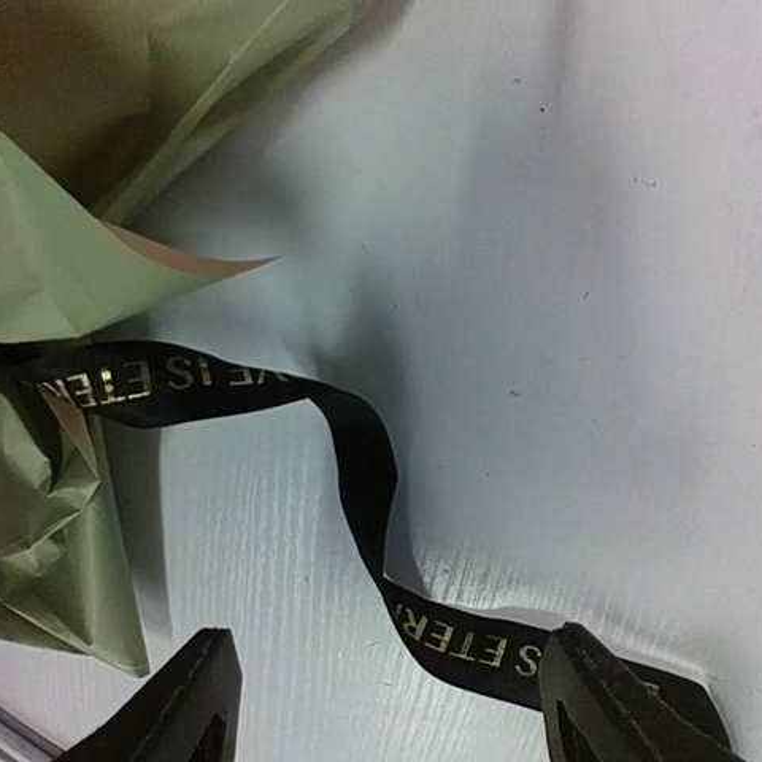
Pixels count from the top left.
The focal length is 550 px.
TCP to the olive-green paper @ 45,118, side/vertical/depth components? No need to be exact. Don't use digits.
Left by ten centimetres, then up by ten centimetres, then forward by eight centimetres
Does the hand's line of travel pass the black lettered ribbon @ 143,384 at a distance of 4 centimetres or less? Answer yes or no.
No
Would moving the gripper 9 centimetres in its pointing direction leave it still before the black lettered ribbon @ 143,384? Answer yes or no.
No
